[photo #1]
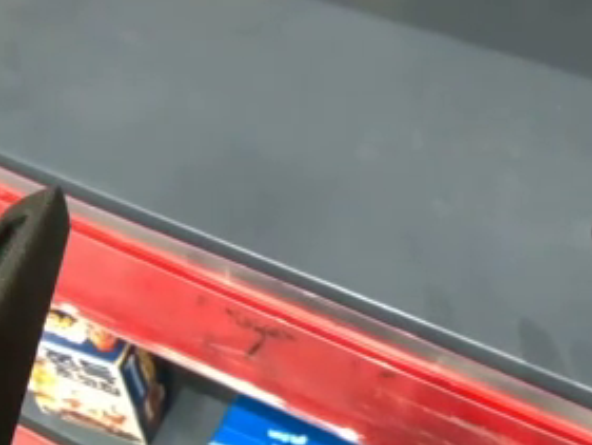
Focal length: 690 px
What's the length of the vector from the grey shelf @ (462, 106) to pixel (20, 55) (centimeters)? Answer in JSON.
{"value_cm": 20.4}
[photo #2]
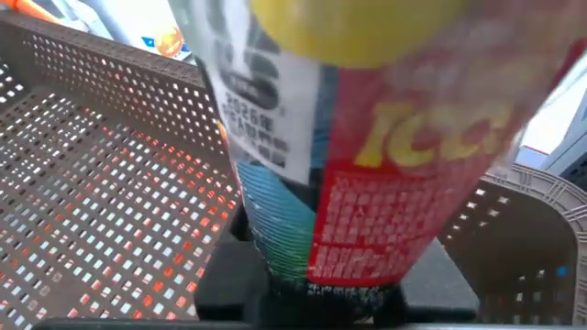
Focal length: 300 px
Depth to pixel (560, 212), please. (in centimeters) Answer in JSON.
{"value_cm": 15.0}
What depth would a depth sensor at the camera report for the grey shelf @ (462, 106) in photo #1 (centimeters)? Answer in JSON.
{"value_cm": 31.9}
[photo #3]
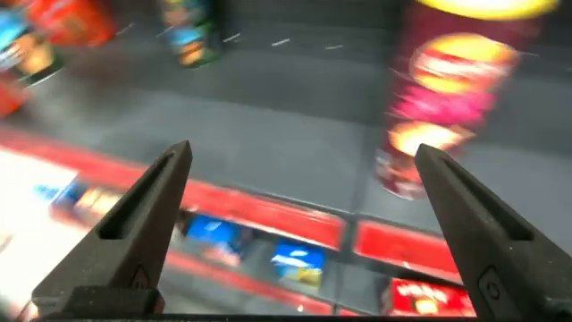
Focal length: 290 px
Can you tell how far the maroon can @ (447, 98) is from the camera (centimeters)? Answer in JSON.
{"value_cm": 21.9}
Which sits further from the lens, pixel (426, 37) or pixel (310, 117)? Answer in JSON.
{"value": "pixel (310, 117)"}
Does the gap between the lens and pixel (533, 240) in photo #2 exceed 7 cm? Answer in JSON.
{"value": true}
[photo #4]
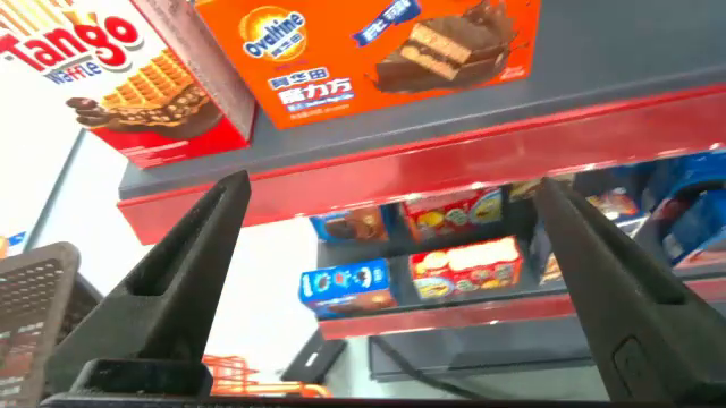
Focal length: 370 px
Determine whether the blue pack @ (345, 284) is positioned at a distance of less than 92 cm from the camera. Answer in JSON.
{"value": true}
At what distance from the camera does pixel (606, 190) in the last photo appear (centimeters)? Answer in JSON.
{"value_cm": 45.3}
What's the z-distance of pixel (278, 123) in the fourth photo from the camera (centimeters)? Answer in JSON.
{"value_cm": 24.8}
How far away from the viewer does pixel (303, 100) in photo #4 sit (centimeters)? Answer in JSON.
{"value_cm": 23.2}
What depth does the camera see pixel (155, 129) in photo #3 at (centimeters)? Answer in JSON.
{"value_cm": 42.7}
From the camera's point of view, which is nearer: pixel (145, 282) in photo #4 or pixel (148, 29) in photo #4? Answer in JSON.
{"value": "pixel (145, 282) in photo #4"}
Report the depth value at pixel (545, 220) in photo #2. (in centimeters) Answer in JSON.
{"value_cm": 15.6}
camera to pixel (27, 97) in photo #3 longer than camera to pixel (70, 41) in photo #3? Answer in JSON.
{"value": false}
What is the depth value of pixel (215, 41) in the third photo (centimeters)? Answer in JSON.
{"value_cm": 53.6}
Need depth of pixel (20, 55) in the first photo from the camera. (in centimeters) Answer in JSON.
{"value_cm": 31.4}
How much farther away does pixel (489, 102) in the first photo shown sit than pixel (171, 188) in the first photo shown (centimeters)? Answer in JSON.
{"value_cm": 4.9}
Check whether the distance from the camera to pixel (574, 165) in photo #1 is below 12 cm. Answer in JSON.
{"value": false}
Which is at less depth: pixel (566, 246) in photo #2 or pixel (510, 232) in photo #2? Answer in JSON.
{"value": "pixel (566, 246) in photo #2"}
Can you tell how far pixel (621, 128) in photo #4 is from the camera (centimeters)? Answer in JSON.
{"value_cm": 21.3}
